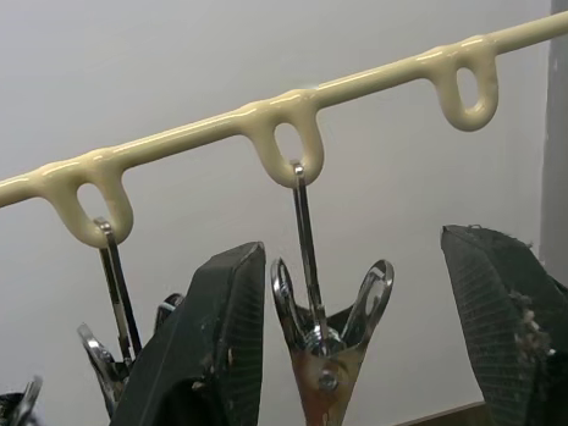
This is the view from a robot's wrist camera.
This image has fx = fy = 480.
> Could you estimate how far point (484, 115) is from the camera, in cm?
14.4 centimeters
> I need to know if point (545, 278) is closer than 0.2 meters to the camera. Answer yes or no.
Yes
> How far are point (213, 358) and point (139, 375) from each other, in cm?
1.0 centimeters
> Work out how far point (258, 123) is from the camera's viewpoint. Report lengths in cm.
11.1 centimeters
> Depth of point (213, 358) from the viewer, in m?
0.067 meters
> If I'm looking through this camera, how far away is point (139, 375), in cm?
6.7 centimeters
